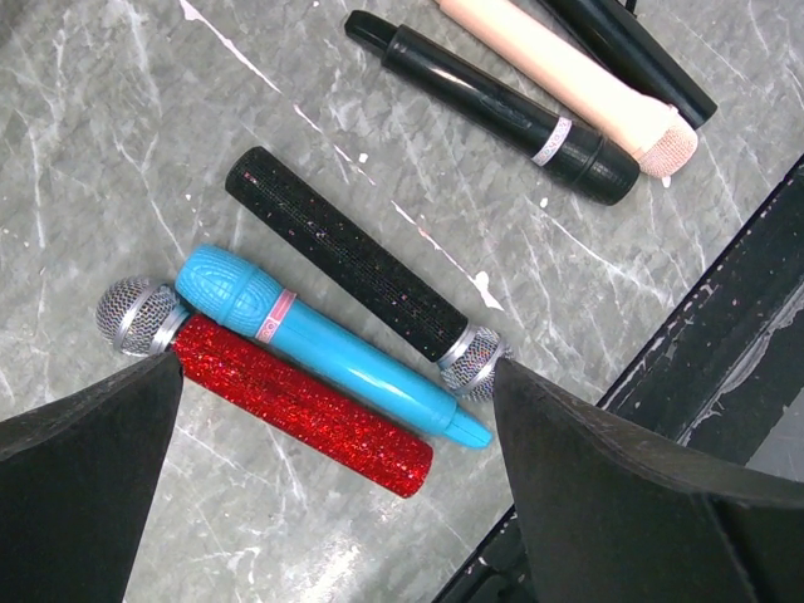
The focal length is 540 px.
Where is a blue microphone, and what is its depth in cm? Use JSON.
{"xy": [224, 285], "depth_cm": 33.9}
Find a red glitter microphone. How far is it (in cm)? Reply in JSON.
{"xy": [146, 323], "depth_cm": 33.0}
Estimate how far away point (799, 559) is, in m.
0.050
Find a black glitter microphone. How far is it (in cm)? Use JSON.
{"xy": [464, 346], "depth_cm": 35.3}
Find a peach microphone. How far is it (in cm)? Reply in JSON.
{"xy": [635, 118], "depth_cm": 38.7}
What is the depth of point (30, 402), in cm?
35.7
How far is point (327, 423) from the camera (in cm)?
34.6
